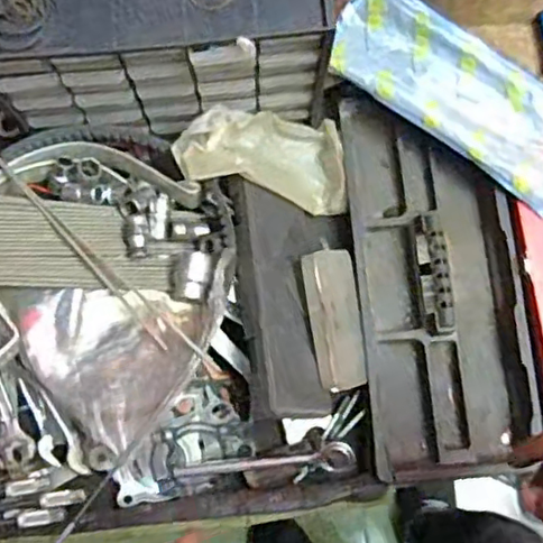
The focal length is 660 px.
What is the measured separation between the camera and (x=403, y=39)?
2.157ft

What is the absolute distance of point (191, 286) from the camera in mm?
611

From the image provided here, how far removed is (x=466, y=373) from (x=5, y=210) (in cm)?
46.7

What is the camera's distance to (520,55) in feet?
2.469

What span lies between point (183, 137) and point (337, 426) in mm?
313

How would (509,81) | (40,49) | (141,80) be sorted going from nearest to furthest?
(40,49)
(141,80)
(509,81)

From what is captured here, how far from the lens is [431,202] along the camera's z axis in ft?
2.308

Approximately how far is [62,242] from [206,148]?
6.27 inches

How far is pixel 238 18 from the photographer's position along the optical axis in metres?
0.521

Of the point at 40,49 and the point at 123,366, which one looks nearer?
the point at 40,49

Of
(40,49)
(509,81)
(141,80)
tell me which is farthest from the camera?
(509,81)

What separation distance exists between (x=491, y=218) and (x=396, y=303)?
0.435 feet

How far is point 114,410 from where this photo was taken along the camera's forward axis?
0.577 metres

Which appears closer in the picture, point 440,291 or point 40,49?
point 40,49

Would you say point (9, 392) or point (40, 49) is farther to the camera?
point (9, 392)

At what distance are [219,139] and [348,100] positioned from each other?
0.501ft

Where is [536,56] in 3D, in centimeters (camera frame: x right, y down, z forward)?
(29.9, -24.3, 74.6)

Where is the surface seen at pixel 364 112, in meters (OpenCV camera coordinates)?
(0.097, -0.168, 0.696)

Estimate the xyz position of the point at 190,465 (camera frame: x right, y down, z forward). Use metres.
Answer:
(-0.077, 0.183, 0.637)

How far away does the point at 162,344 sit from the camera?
1.951 ft

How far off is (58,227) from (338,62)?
0.311 m

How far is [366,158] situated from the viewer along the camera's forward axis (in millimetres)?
697

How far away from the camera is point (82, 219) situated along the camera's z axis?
0.625 meters
